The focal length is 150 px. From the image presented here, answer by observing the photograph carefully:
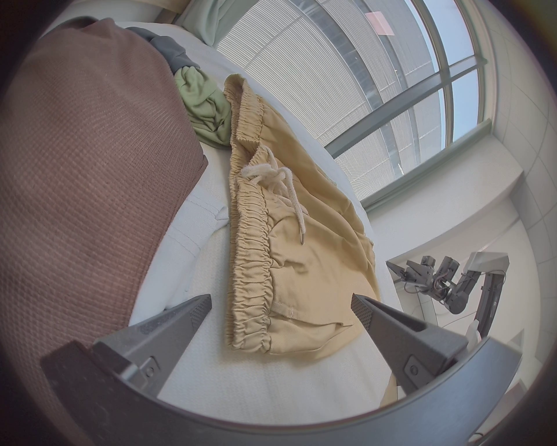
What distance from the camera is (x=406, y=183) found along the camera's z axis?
1.545 meters

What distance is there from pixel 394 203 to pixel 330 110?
4.911 feet

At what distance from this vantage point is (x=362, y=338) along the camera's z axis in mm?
202

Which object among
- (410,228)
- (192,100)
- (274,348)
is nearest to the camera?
(274,348)

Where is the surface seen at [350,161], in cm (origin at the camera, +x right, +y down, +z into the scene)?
(79.2, -67.7, 147.2)

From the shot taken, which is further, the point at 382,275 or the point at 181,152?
the point at 382,275

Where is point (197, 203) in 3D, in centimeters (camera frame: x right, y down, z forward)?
(-5.6, -1.4, 9.7)

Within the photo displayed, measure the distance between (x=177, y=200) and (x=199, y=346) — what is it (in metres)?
0.087

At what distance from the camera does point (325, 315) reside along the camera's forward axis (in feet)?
0.454

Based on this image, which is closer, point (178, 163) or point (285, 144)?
point (178, 163)

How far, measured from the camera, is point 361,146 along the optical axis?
1312mm

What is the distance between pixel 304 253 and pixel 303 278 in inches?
1.27

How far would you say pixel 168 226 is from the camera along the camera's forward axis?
70mm

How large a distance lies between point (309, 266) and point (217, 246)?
0.111 metres

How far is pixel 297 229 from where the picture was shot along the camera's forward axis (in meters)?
0.169

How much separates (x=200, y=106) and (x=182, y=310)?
0.187 metres

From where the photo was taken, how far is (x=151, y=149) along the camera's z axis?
0.216ft

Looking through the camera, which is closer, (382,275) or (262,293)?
(262,293)

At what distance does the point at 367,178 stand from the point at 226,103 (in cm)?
198.9

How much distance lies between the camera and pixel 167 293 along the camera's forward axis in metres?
0.063

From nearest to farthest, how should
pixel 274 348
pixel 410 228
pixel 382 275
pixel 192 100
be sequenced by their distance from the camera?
pixel 274 348
pixel 192 100
pixel 382 275
pixel 410 228

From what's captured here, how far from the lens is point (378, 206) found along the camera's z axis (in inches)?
72.96

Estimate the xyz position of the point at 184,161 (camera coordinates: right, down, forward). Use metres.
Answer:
(-0.069, -0.046, 0.095)
